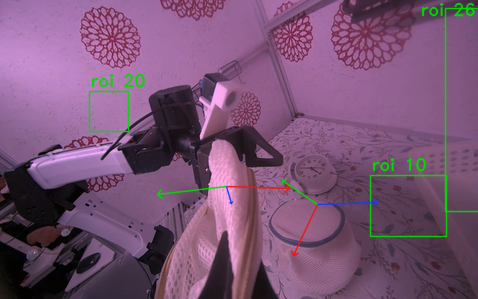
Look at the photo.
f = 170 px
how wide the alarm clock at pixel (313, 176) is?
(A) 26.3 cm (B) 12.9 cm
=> B
